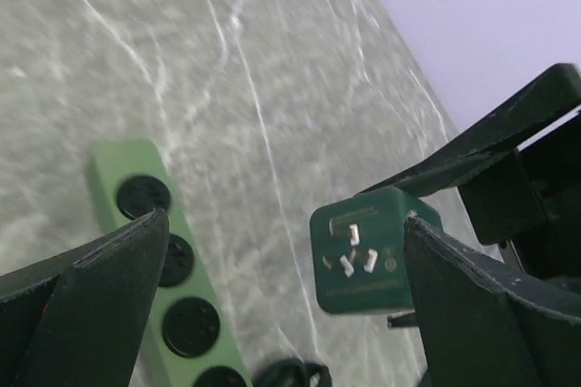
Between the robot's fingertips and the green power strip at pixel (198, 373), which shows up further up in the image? In the image, the robot's fingertips appear further up.
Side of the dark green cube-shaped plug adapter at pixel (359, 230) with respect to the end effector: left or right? I'd say right.
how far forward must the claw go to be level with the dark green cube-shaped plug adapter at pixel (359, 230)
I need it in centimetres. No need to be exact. Looks like 3 cm.
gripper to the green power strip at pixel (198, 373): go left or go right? Left for the green power strip at pixel (198, 373).
